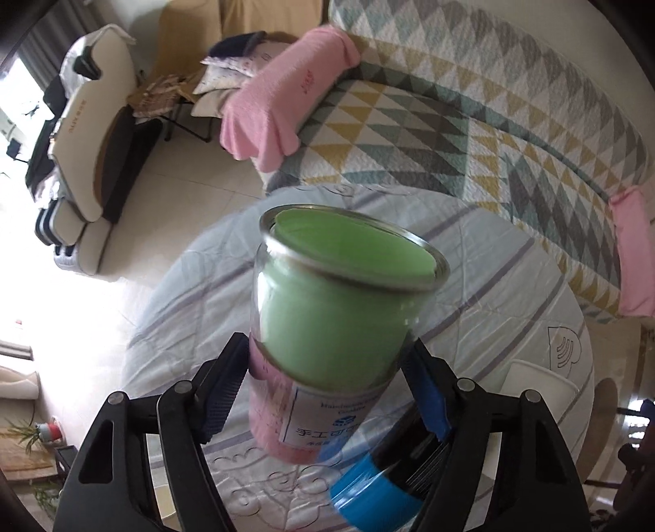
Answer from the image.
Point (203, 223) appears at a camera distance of 107.2 cm.
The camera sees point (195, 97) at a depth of 82.3 cm.
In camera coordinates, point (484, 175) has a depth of 61.1 cm.
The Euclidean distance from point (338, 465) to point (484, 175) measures 79.4 cm.
